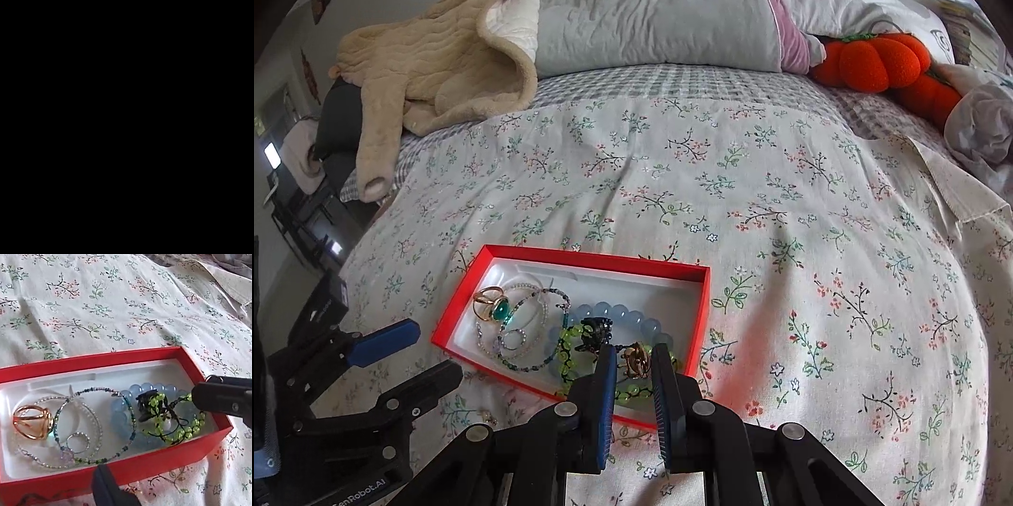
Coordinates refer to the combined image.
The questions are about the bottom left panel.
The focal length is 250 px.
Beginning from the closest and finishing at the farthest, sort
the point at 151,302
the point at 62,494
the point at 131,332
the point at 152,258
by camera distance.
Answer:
the point at 62,494, the point at 131,332, the point at 151,302, the point at 152,258

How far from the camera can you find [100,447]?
0.17 meters

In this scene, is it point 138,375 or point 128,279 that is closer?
point 138,375

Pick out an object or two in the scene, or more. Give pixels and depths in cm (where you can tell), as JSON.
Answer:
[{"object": "bed", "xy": [9, 314], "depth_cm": 32.2}, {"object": "pale blue bead bracelet", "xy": [121, 417]}, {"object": "green bead bracelet", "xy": [176, 433]}]

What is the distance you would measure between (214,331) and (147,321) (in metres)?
0.12

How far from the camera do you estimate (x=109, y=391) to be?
0.632 feet

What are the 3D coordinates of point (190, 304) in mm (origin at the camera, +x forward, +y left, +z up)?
(480, -136, 148)

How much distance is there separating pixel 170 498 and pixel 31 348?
0.20 meters

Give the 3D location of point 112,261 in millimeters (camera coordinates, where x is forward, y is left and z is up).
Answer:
(451, 12, 227)

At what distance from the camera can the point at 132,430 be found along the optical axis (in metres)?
0.18

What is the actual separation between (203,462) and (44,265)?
373mm

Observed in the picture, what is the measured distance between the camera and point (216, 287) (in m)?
0.53

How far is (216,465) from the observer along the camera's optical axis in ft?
0.73

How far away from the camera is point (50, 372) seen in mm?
192

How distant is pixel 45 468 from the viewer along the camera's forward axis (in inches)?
5.87

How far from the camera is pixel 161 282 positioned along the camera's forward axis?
478 mm

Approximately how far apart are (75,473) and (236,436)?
8.04 inches

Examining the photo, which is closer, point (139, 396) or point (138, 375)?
point (139, 396)
